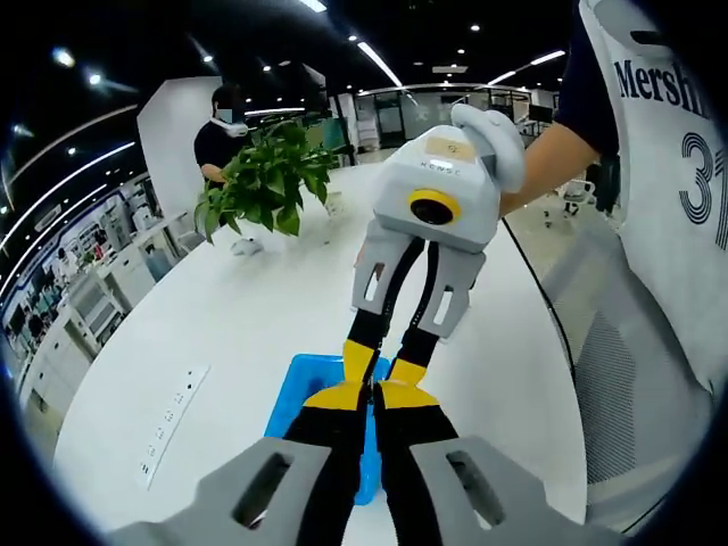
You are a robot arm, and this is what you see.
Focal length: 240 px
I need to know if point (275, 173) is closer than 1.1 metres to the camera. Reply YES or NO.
YES
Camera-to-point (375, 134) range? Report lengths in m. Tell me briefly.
Approximately 5.72 metres.
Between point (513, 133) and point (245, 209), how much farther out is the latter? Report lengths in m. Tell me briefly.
by 0.39 metres
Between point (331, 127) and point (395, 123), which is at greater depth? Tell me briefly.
Point (395, 123), by depth.
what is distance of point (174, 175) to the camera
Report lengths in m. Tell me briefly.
Roughly 2.16 metres from the viewpoint.
